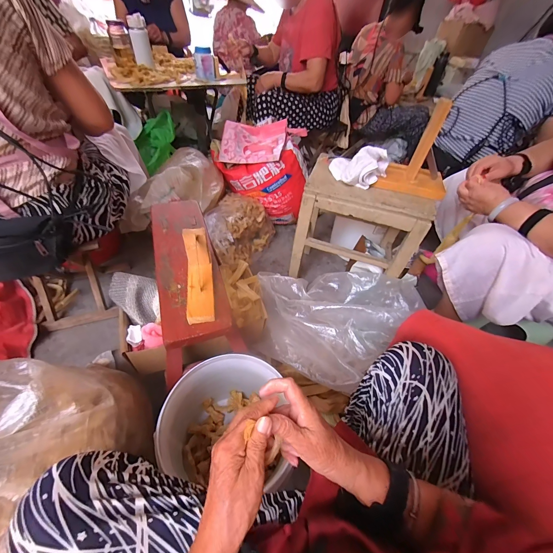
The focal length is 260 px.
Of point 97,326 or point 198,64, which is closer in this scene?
point 97,326

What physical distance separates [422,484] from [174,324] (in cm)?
40.2

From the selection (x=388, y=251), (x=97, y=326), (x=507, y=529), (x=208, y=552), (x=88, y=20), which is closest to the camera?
(x=208, y=552)

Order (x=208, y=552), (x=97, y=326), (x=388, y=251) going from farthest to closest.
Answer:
1. (x=388, y=251)
2. (x=97, y=326)
3. (x=208, y=552)

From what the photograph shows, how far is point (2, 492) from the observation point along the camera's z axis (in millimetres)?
325

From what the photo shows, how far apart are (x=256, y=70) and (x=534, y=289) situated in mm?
1582

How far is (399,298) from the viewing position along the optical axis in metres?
0.776

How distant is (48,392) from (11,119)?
489 millimetres

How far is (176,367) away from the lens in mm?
554

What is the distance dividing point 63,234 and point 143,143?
40.32 inches

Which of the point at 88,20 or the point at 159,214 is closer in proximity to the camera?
the point at 159,214

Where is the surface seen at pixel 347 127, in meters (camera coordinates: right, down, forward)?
(0.393, -0.818, 1.452)

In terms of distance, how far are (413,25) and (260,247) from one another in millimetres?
1347

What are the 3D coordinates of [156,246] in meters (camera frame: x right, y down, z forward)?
(-0.250, -0.062, 0.551)

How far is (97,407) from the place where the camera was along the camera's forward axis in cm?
43.3

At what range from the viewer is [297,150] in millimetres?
1110

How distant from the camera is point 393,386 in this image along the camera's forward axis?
427mm

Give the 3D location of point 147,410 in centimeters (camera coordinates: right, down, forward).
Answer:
(-27.3, 28.4, 55.7)

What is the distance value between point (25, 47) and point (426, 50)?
216.9cm

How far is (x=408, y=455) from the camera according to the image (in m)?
0.371

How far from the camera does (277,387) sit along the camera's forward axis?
0.347 m

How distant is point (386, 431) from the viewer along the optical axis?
1.299 feet

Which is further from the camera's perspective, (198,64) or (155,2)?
(155,2)
